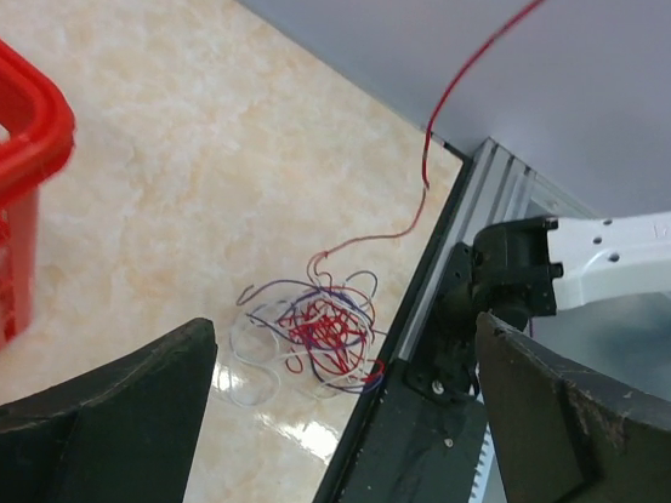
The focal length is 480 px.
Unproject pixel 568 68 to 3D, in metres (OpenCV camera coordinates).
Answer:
(0.283, -0.222, 0.575)

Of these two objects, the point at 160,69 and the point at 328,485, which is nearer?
the point at 328,485

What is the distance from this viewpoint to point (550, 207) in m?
0.67

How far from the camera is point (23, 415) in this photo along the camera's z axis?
2.88 inches

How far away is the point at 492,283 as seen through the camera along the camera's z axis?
1.282 ft

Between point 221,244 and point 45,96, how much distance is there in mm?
277

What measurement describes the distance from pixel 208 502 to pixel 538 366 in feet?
1.08

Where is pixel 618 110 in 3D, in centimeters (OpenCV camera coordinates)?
(35.3, -17.6, 58.9)

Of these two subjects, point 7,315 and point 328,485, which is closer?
point 7,315

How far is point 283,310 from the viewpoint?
0.45 m

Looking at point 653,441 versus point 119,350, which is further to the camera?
point 119,350

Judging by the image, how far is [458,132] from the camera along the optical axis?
0.70 meters

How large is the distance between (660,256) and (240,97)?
444 mm

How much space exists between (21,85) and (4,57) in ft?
0.04

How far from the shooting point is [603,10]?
516 mm

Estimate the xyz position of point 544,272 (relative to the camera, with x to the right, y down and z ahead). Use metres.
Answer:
(0.166, 0.016, 0.373)

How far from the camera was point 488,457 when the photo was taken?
450 millimetres

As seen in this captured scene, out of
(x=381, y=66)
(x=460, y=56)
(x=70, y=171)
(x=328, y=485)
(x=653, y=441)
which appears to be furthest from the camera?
(x=381, y=66)

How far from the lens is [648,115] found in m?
0.58

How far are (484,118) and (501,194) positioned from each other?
0.11 metres

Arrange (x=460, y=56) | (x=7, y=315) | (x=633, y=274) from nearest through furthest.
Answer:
(x=7, y=315), (x=633, y=274), (x=460, y=56)

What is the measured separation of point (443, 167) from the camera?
0.63 metres

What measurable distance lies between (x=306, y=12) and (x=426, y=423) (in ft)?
1.80
